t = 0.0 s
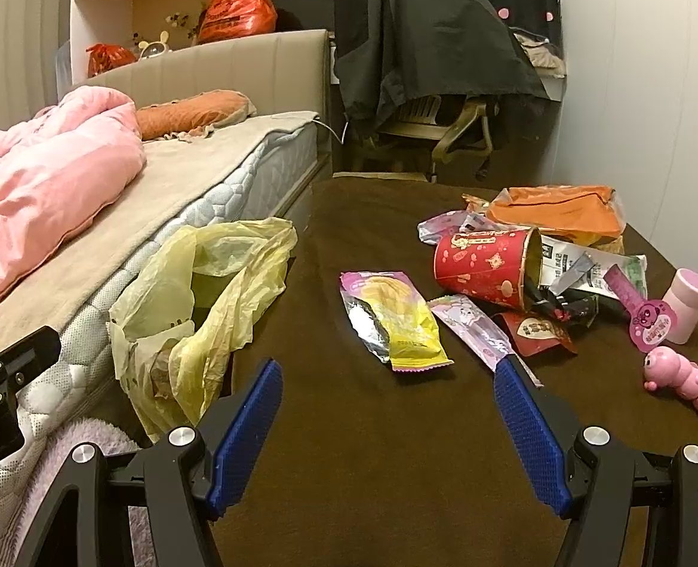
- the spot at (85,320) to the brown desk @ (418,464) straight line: 35.5 cm
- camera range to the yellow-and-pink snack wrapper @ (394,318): 26.5 cm
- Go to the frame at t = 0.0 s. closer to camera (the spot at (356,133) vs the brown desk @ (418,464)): the brown desk @ (418,464)
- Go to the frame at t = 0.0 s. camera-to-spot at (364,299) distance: 27.8 cm
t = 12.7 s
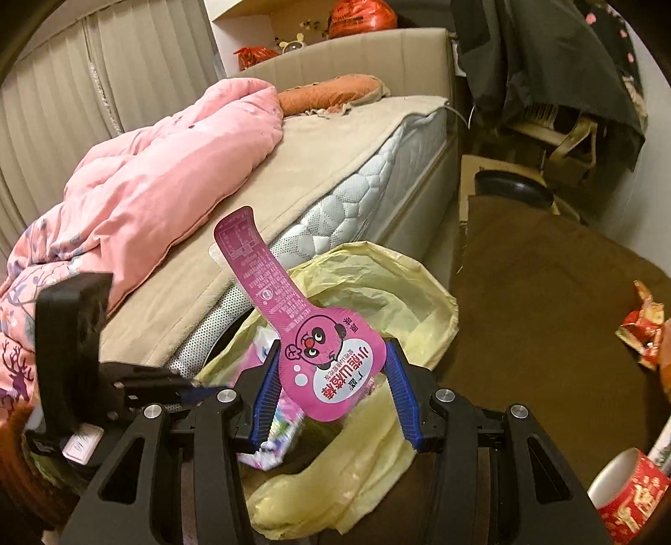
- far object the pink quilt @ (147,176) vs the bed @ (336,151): the bed
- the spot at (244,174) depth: 42.8 cm
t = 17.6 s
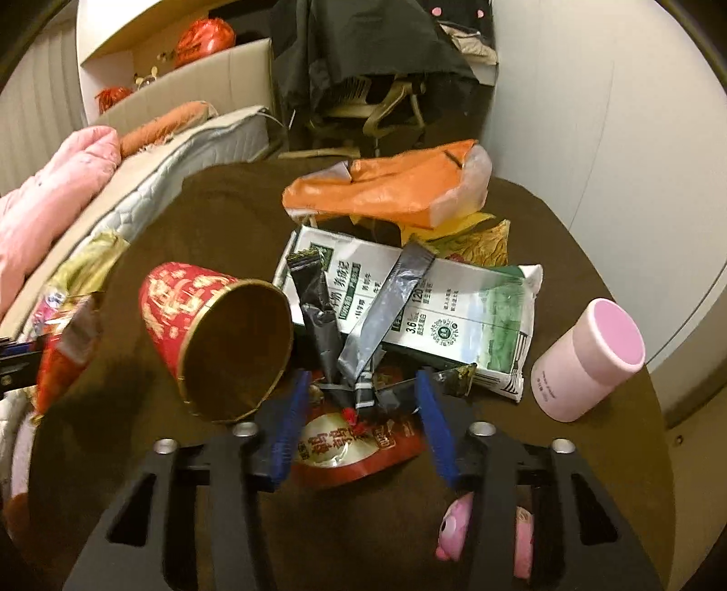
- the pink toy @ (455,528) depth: 8.1 cm
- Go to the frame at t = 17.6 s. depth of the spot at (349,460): 10.5 cm
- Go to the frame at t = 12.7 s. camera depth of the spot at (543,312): 16.2 cm
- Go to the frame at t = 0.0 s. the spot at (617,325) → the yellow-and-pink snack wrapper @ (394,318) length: 23.5 cm
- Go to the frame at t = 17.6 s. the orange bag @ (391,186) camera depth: 14.2 cm
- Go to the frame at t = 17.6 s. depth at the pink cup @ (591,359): 10.7 cm
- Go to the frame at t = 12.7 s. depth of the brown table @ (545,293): 17.2 cm
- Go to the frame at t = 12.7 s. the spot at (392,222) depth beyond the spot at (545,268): 37.8 cm
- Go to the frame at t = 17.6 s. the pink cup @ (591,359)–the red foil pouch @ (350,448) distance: 12.6 cm
